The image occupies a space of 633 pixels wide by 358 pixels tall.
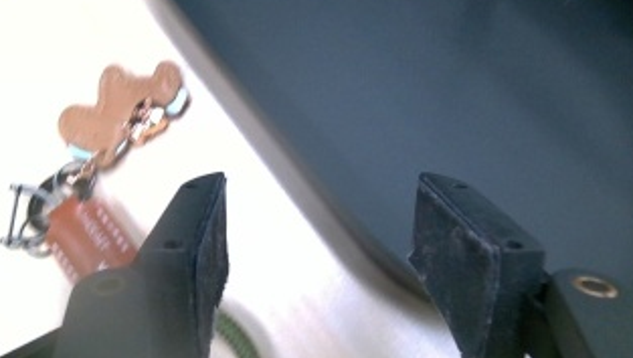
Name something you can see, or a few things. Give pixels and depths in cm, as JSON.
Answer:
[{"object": "keychain", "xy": [94, 235], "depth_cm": 16.4}, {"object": "bare tray floor", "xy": [480, 67], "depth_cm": 18.2}]

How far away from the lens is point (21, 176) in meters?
0.177

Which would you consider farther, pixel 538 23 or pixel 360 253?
pixel 538 23

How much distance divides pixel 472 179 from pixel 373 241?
4.4 centimetres

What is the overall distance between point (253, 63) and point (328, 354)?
4.81 inches

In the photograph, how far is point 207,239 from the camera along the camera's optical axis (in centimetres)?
7.9

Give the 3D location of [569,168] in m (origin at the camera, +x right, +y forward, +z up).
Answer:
(0.091, 0.166, 0.004)

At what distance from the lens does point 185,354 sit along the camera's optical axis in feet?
0.235

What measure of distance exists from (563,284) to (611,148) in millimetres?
124

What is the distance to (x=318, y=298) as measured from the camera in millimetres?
157

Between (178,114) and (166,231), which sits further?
(178,114)

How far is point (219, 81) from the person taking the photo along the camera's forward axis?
0.190 m

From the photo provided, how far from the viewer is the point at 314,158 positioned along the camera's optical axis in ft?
0.572

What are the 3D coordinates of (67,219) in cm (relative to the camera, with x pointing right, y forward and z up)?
(-9.8, 16.6, -1.6)

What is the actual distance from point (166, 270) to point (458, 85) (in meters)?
0.147

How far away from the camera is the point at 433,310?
0.154 meters

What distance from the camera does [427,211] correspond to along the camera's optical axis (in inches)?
3.81

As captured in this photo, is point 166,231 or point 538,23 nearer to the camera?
point 166,231
